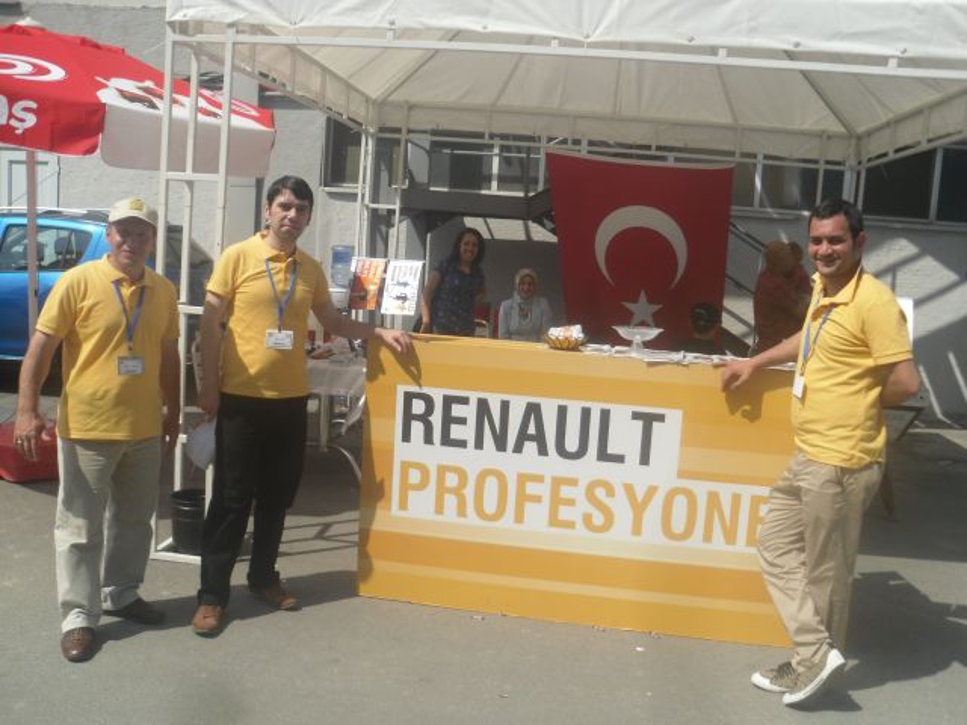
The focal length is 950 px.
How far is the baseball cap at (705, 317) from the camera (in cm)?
531.5
